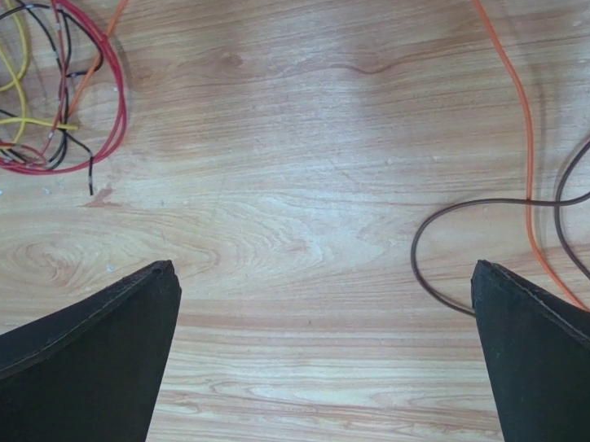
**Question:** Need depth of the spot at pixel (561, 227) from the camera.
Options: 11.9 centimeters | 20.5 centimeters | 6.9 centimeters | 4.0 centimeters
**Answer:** 20.5 centimeters

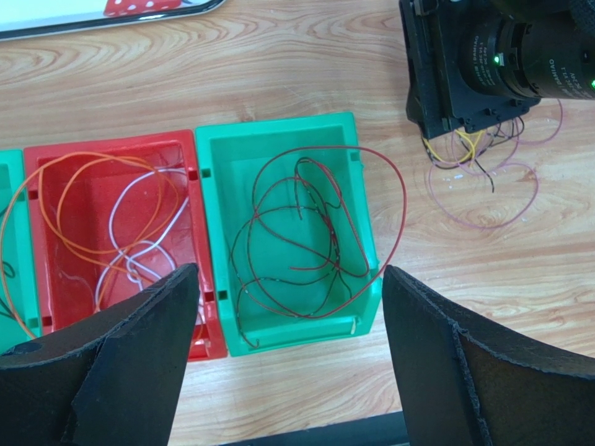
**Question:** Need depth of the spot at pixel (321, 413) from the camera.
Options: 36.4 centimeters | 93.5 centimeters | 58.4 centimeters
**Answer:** 36.4 centimeters

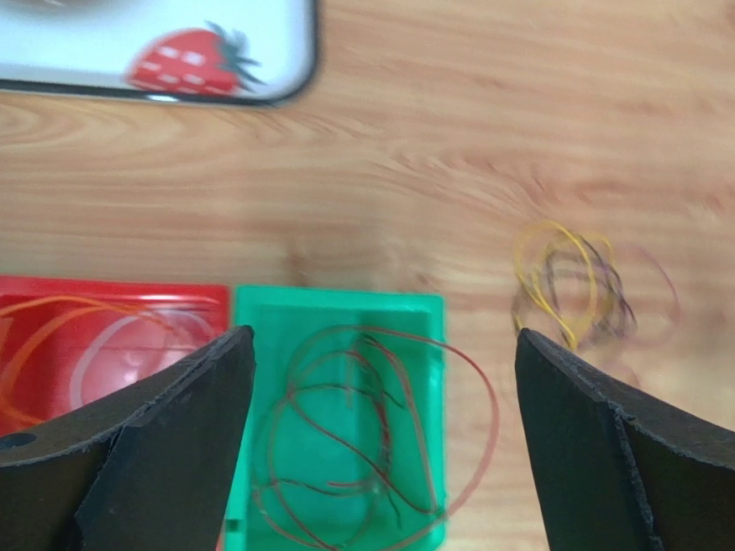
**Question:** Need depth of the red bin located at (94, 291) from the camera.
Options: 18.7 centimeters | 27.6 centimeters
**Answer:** 27.6 centimeters

